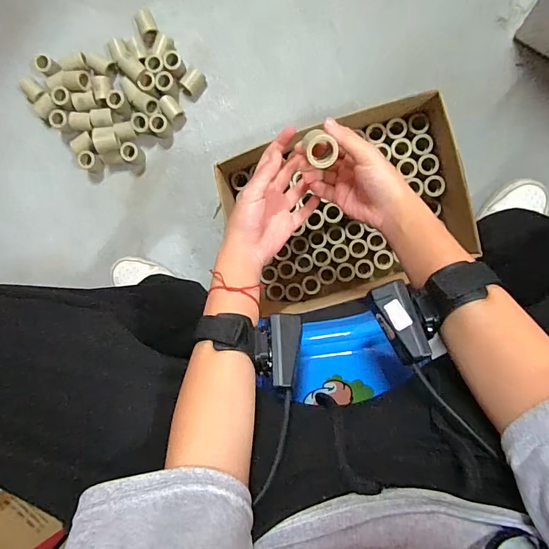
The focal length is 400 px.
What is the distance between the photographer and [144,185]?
676 millimetres

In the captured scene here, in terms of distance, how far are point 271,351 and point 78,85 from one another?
558 millimetres

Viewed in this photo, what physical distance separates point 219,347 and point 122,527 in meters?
0.142

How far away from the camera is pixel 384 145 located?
1.863 feet

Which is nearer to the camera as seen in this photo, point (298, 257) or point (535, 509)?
point (535, 509)

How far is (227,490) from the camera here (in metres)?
0.266

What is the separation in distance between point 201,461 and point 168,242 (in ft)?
1.493

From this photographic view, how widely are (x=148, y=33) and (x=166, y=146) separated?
168mm

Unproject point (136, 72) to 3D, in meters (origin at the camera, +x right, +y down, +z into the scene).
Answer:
(-0.211, -0.306, 0.630)

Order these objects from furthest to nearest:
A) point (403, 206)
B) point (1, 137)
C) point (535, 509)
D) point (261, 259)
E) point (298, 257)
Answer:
point (1, 137) → point (298, 257) → point (261, 259) → point (403, 206) → point (535, 509)

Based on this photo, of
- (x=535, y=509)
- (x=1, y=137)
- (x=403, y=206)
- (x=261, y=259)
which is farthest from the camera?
(x=1, y=137)

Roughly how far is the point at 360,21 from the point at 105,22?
408 millimetres

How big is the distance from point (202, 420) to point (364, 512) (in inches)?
5.16

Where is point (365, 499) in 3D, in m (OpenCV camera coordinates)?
(0.061, 0.153, 0.264)

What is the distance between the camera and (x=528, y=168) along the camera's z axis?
639mm

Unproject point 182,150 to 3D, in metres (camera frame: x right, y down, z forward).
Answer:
(-0.152, -0.199, 0.667)

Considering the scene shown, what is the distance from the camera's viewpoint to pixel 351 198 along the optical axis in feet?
1.350

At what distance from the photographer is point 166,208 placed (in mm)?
676

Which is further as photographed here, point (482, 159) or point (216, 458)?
point (482, 159)

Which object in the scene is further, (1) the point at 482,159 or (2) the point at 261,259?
(1) the point at 482,159

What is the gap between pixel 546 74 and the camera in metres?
0.616

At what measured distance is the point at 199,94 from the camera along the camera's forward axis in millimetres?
657

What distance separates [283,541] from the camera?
10.18 inches
